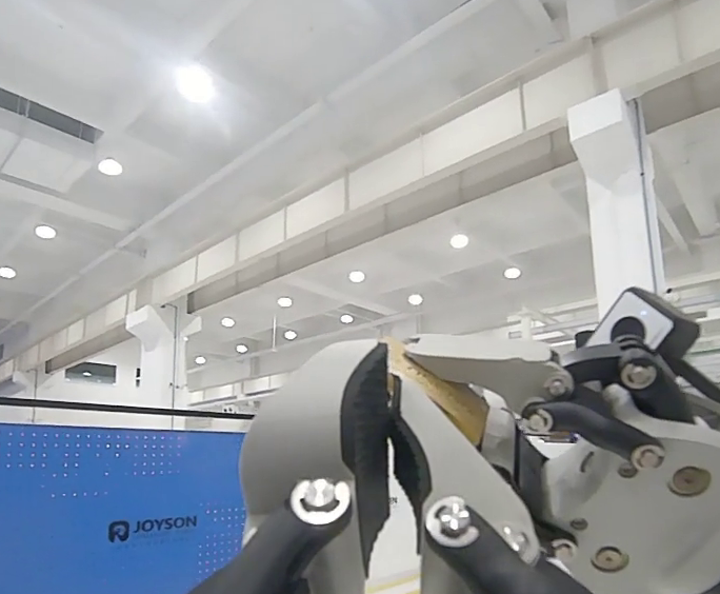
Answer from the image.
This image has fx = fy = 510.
The distance between the lens and the point at (13, 379) is 24ft.
The distance between the lens and the point at (72, 363) is 24ft.
The distance between the lens and the point at (574, 285) is 18ft.
